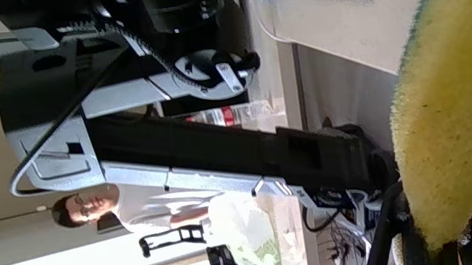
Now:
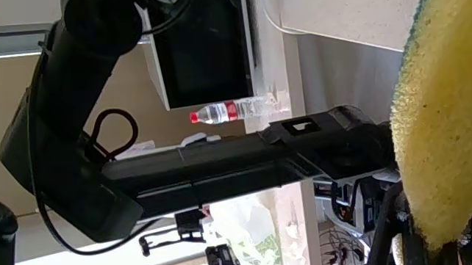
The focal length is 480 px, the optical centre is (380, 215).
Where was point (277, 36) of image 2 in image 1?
[271, 44]
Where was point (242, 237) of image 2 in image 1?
[240, 242]
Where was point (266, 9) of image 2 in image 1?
[259, 17]
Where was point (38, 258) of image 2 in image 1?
[40, 257]
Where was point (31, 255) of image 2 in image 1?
[33, 254]
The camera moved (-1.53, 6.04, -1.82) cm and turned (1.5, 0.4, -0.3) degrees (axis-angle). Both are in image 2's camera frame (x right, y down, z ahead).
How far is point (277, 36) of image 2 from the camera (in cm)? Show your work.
In image 1: (271, 44)
Lens distortion: small
With the camera's turn undone = (271, 44) rotated by (-1.5, -0.4, 0.3) degrees = (269, 57)
Disparity in y = 57 - 36 = 21 px
Pixels from centre = 57 - 215 = -158 px
Depth = (focal length * move down - pixels from centre * move ahead) / disparity = (480 * 6.04 - (-158) * (-1.82)) / 21 = (2899.2 - 287.56) / 21 = 2611.64 / 21 = 124.4 cm
